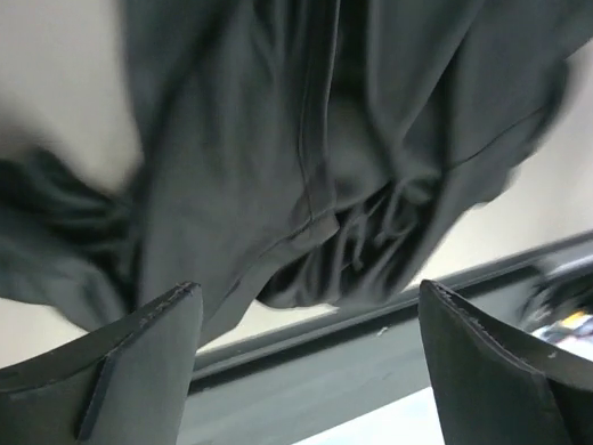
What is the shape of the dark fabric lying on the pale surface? Irregular and crumpled, with folds
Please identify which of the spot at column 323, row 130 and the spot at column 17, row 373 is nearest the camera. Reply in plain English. That would be the spot at column 17, row 373.
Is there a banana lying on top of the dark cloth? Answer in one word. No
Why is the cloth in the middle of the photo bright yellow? The cloth is not bright yellow; it is dark, close to black or dark grey.
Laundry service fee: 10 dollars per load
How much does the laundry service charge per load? The laundry service charges 10 dollars per load.
